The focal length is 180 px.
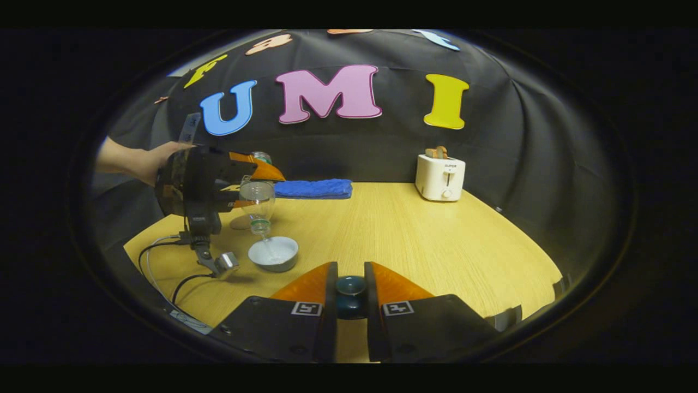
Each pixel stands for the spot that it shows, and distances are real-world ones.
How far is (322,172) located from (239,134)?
0.43m

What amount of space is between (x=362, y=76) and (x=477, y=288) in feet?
2.48

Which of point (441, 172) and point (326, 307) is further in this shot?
point (441, 172)

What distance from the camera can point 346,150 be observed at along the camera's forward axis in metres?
0.66

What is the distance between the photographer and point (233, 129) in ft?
1.89

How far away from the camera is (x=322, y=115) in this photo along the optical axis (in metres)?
0.57

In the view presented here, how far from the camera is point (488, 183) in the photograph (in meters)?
0.61

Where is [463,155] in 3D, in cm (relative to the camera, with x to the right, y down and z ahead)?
(47.3, -21.5, 59.3)

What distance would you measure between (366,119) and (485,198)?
0.67 metres

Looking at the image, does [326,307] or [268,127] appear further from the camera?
[268,127]

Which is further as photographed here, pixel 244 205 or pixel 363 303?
pixel 244 205

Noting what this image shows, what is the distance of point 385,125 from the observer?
58.4 cm

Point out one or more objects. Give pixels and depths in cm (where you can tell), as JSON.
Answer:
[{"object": "blue cloth", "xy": [313, 188], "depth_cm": 65.2}, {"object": "toaster", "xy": [443, 177], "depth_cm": 47.6}, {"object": "cup", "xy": [273, 253], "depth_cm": 27.9}, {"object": "dark teal lid", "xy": [351, 290], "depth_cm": 10.6}, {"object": "bottle", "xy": [257, 201]}]

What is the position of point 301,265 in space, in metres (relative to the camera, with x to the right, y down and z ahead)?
(-0.088, 0.131, 0.284)

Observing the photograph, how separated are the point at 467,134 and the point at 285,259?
30.25 inches

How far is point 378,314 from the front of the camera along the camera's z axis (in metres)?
0.07

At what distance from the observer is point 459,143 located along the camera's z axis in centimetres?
56.9

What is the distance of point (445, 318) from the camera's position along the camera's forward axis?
52 millimetres
